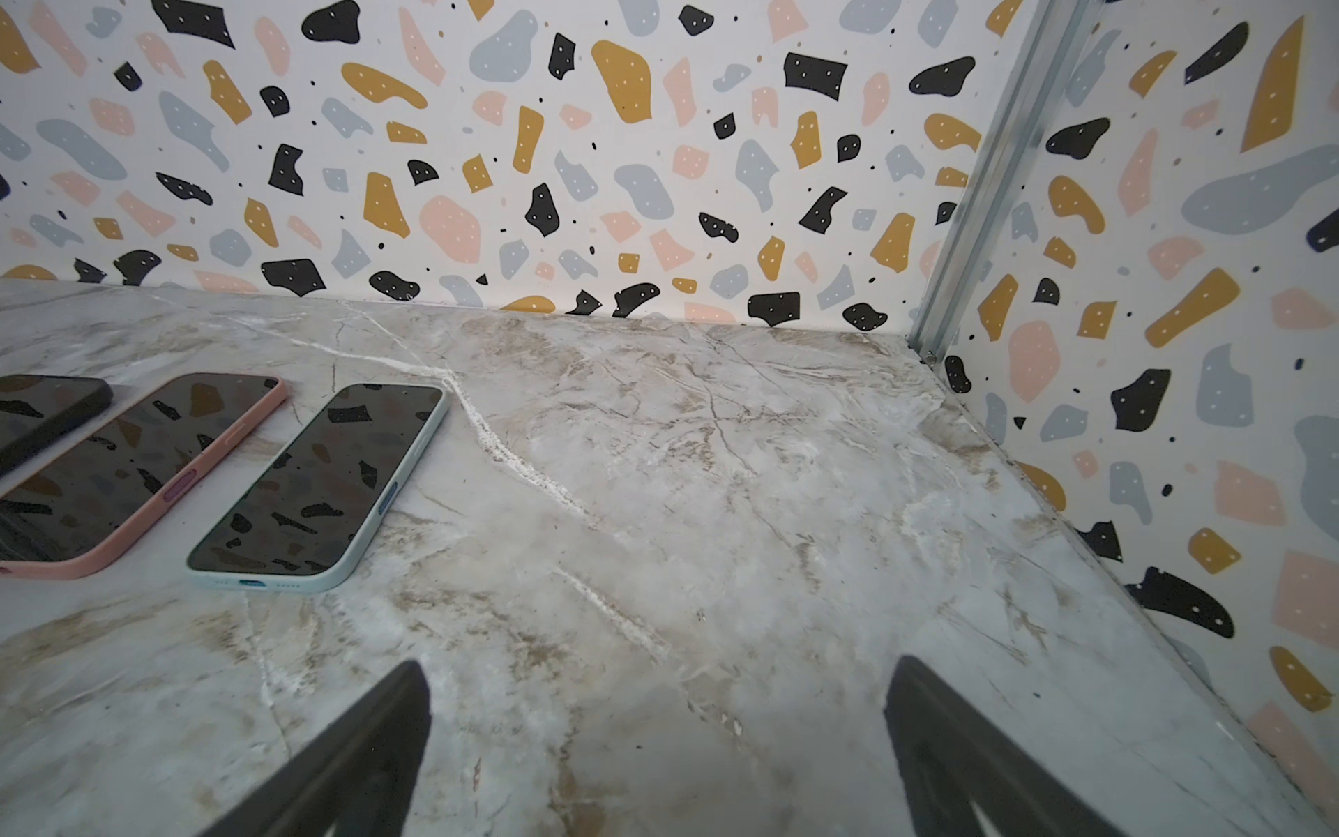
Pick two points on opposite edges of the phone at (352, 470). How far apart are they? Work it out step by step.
Real size ≈ 14.8 cm
Opposite edges: (248, 587), (429, 385)
Size in the image = √((429 − 248)² + (587 − 385)²) = 271 px
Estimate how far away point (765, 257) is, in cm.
47.5
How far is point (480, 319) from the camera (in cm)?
44.0
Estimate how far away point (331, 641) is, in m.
0.203
